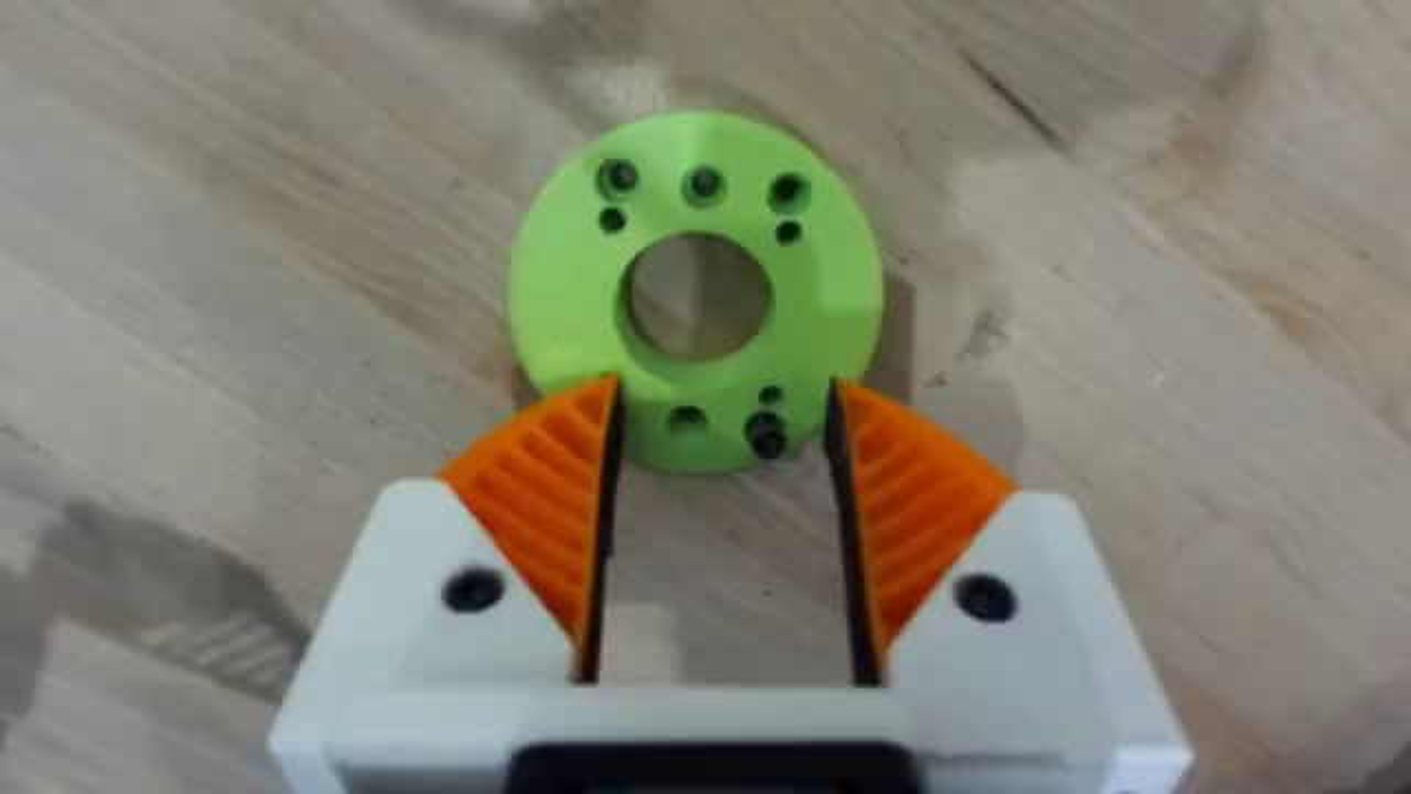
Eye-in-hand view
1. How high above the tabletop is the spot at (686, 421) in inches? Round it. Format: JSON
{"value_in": 1}
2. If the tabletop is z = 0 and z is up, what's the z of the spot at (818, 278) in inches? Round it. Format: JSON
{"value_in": 1}
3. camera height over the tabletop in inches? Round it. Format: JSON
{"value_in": 8}
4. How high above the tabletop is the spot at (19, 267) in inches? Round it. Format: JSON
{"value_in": 0}
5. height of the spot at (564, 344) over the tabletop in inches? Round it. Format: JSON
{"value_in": 1}
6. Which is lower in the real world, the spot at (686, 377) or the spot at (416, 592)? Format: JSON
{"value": "spot at (686, 377)"}
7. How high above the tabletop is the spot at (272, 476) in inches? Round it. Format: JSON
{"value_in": 0}
